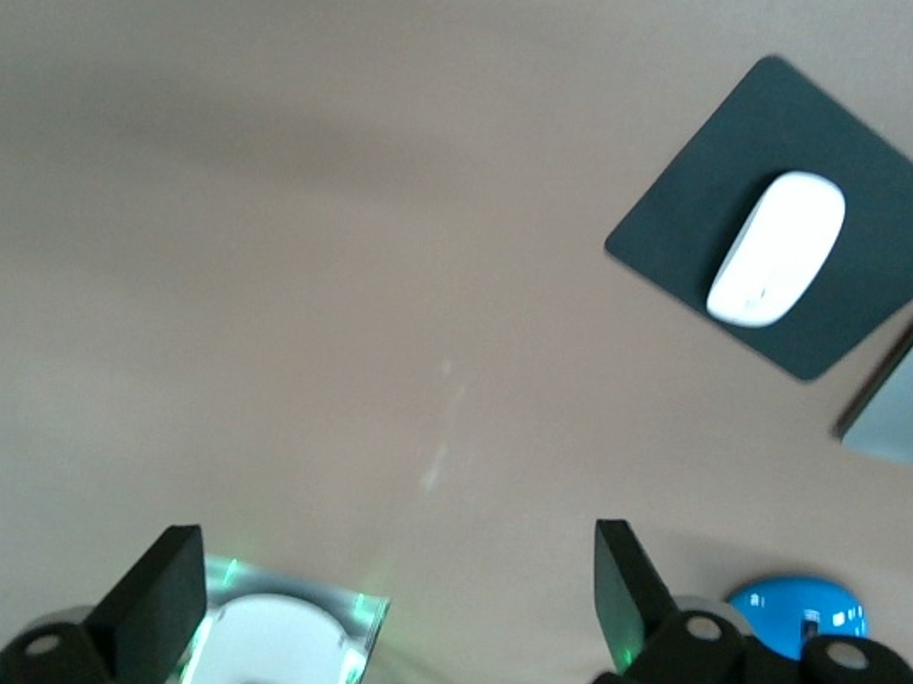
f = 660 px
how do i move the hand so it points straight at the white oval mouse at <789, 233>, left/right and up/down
23.1 cm right / 7.2 cm up
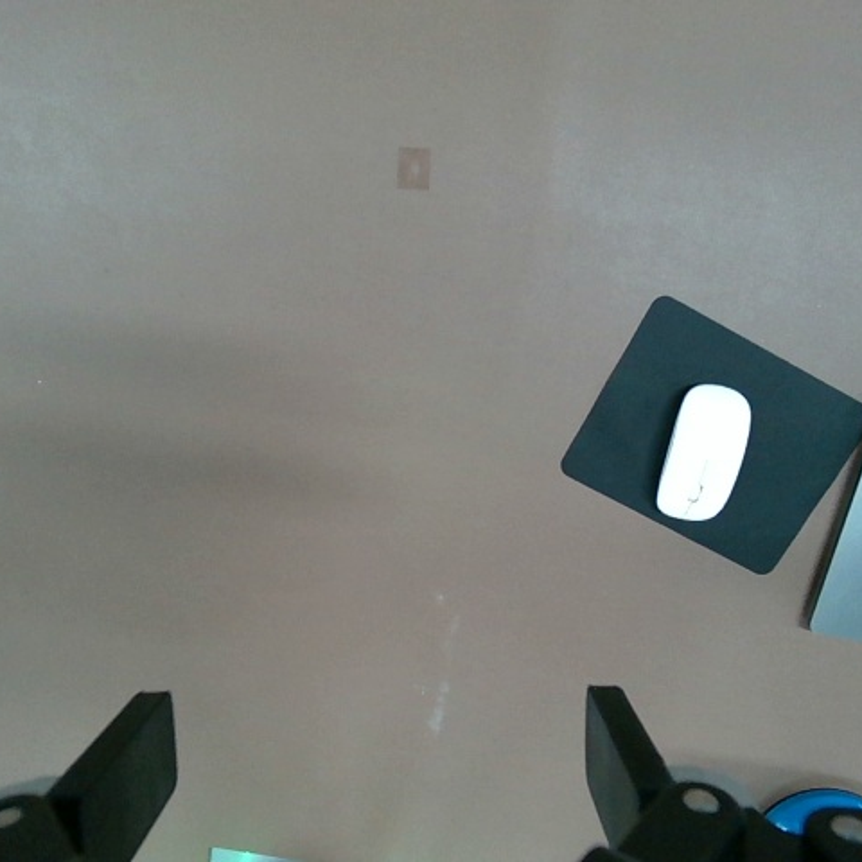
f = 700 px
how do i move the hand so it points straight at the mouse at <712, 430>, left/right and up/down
23.0 cm right / 3.6 cm up
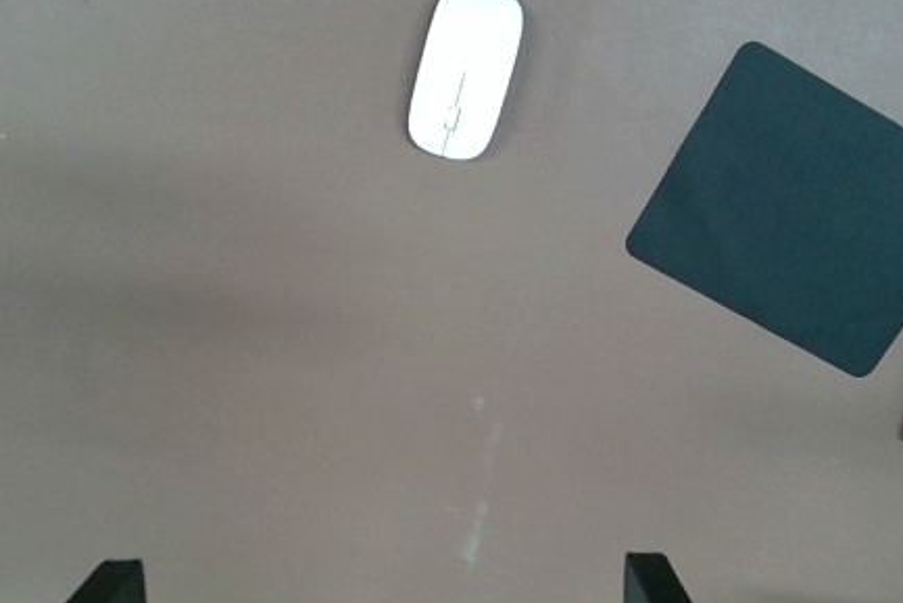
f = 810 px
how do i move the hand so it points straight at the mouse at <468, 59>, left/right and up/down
2.8 cm right / 16.3 cm up
